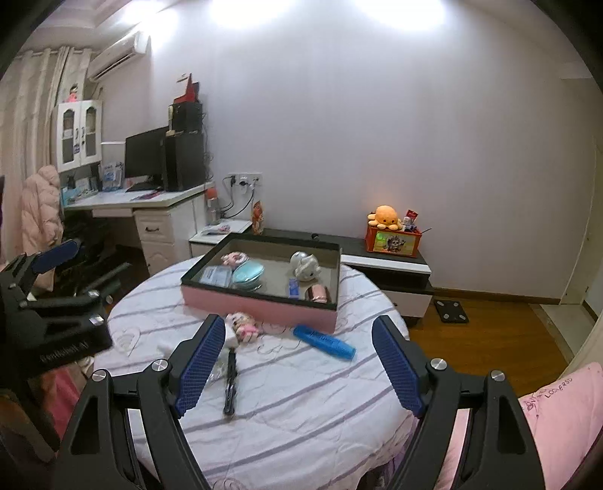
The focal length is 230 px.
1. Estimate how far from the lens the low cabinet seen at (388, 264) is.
~124 centimetres
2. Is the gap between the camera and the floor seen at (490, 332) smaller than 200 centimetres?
yep
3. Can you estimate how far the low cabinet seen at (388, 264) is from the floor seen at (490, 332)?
~105 centimetres
